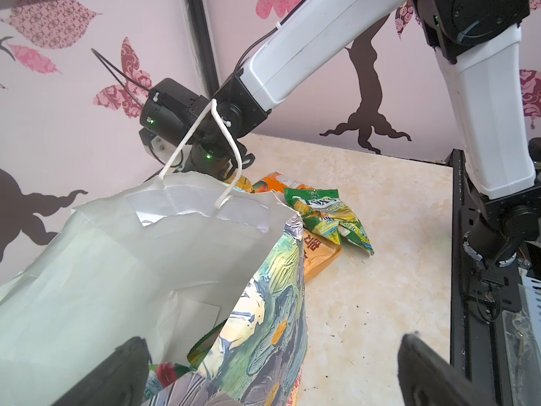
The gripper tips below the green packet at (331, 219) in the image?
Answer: Yes.
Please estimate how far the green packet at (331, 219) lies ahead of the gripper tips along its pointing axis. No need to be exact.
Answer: Approx. 13 inches.
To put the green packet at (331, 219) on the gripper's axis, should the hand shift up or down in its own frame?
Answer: Down.
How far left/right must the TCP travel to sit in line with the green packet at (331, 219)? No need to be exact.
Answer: Right: 4 inches.
